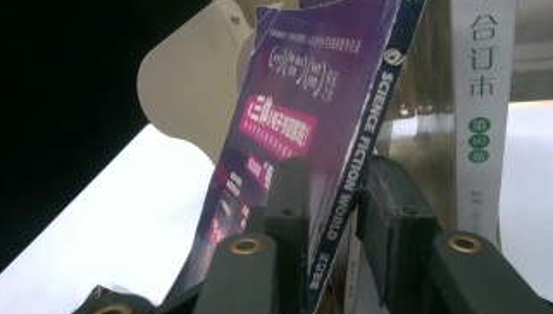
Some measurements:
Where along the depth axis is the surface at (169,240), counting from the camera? about 39.9 cm
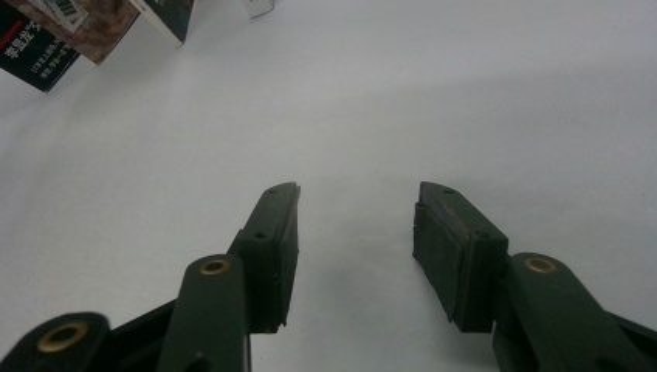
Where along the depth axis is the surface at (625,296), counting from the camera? about 8.9 cm
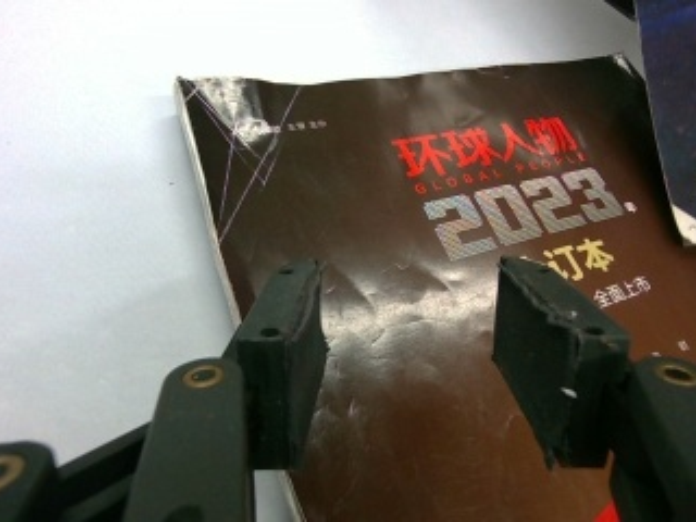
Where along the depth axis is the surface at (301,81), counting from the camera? about 18.1 cm
